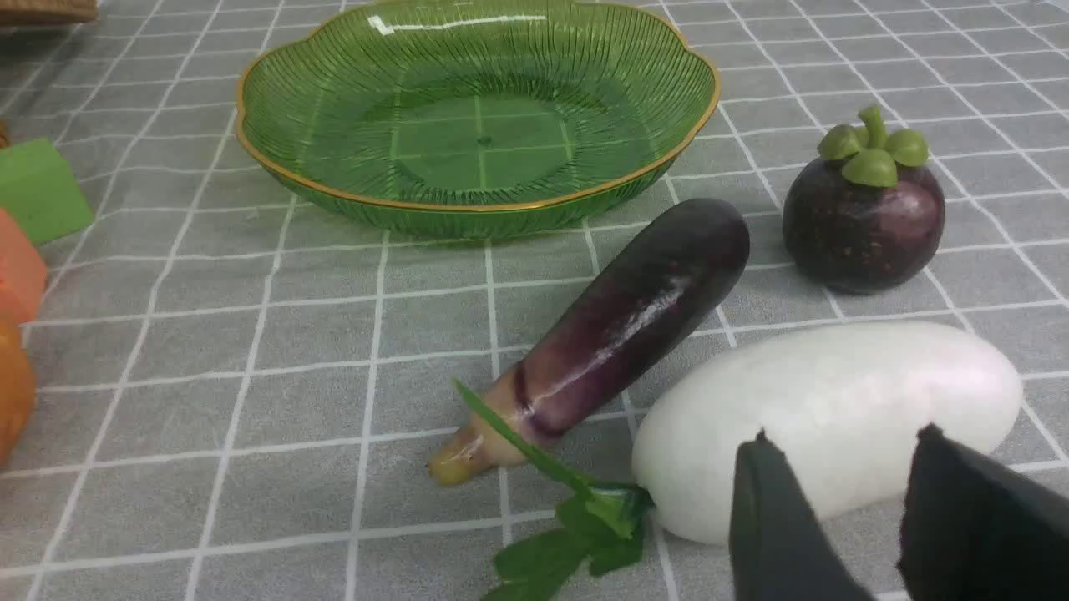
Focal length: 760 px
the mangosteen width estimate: 6.2 cm.
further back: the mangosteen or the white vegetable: The mangosteen.
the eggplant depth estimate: 27.2 cm.
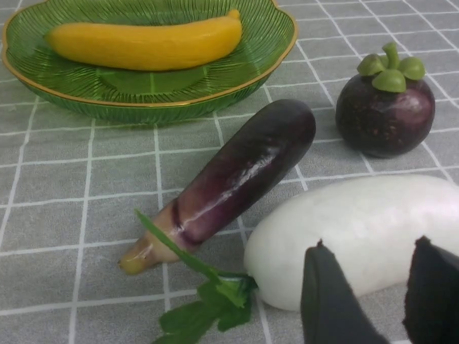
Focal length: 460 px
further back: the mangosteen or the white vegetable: The mangosteen.
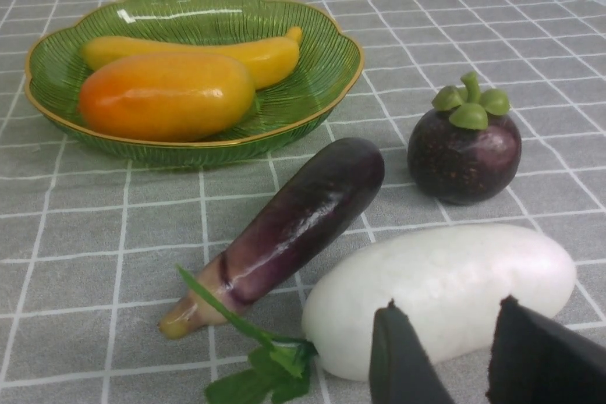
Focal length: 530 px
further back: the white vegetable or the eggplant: The eggplant.
